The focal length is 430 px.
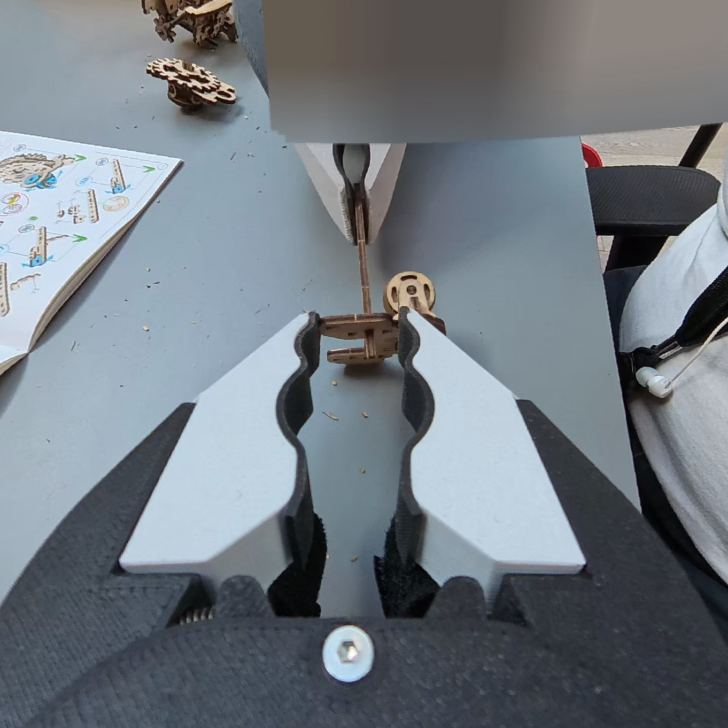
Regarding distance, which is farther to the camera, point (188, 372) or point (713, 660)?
point (188, 372)

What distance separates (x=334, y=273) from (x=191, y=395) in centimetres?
9.3

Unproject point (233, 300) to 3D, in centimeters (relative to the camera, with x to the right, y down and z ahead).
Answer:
(-6.6, -3.3, 21.5)

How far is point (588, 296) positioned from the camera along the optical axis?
0.214 m

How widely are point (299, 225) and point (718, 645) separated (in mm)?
235

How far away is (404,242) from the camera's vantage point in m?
0.235

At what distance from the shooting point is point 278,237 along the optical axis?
0.781 feet

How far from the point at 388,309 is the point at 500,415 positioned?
0.086 metres

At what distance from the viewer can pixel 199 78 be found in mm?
292

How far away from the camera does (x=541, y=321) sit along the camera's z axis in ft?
0.679

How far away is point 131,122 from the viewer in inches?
11.77

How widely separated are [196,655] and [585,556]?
54 millimetres

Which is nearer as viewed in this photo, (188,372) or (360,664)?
(360,664)

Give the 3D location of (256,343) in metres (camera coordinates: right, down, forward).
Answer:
(-0.050, -0.011, 0.202)

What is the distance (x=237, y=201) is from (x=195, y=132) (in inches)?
3.25

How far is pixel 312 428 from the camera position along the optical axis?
18.0 centimetres

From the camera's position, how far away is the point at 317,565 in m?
0.153

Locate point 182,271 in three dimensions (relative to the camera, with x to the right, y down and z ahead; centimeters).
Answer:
(-9.6, -5.0, 22.5)

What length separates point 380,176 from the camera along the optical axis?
0.189m

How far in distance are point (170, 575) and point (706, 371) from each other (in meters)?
0.285
